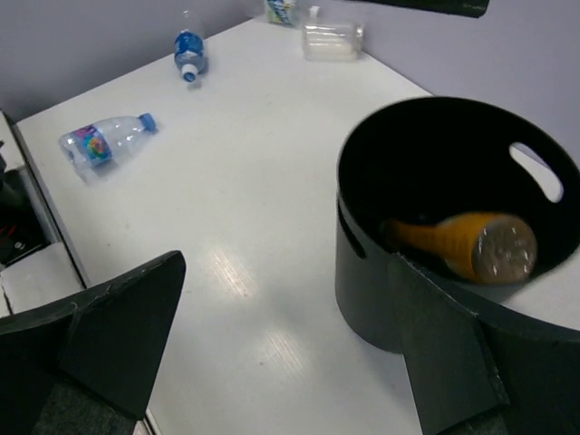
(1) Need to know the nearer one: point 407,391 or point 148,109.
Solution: point 407,391
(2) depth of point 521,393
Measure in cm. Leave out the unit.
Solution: 6.0
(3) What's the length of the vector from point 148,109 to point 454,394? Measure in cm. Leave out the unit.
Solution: 77.6
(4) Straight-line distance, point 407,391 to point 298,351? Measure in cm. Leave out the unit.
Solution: 14.0
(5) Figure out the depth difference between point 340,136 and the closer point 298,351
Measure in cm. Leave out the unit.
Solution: 20.3
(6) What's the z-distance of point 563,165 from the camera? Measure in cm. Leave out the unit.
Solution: 29.6
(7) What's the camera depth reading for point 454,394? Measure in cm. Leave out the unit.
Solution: 8.6
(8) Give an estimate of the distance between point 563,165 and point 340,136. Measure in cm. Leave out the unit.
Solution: 40.4
